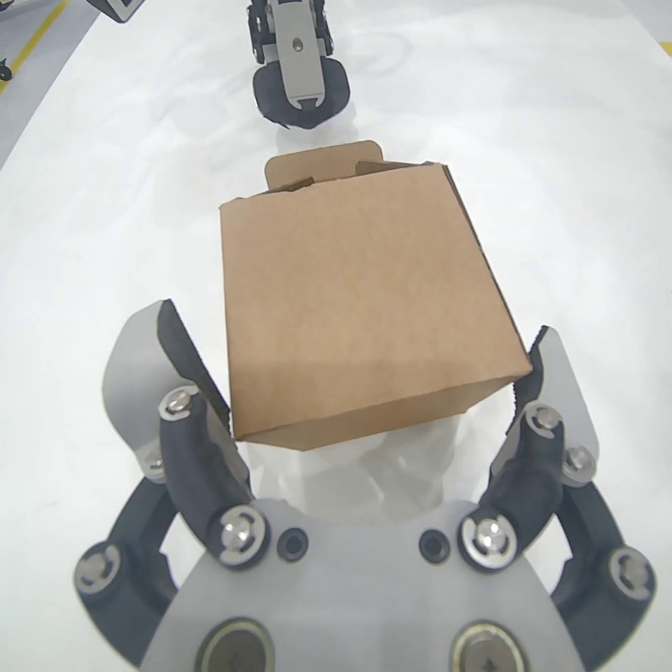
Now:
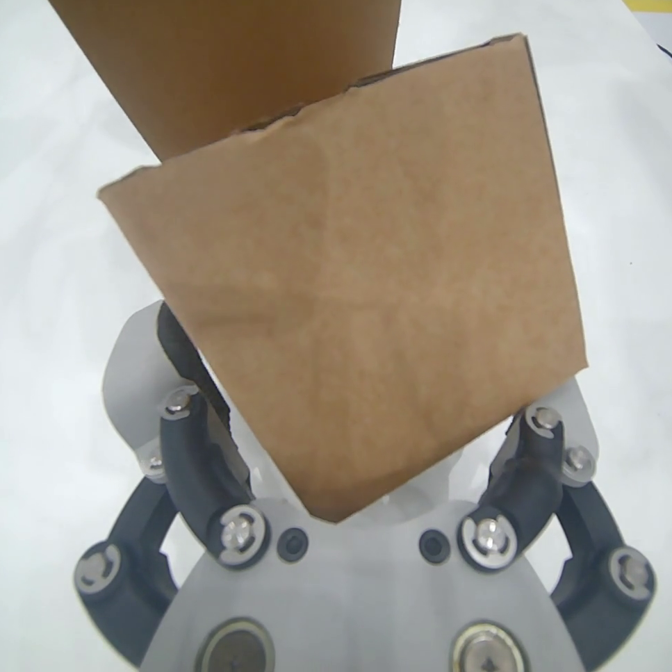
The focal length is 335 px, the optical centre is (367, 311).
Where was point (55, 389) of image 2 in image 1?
hidden
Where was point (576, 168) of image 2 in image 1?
[611, 200]
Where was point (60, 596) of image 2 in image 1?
hidden
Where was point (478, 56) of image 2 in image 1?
moved
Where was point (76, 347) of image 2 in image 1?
hidden
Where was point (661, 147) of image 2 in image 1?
out of view
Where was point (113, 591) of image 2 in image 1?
on the gripper
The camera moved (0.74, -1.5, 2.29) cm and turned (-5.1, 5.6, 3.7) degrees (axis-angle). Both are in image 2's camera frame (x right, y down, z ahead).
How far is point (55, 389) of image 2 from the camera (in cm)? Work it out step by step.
Match in image 1: hidden, so can't triangulate
Estimated depth ≈ 14.2 cm
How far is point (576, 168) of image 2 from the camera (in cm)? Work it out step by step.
Match in image 1: (611, 200)
Lens distortion: too large to triangulate
Estimated depth ≈ 19.5 cm
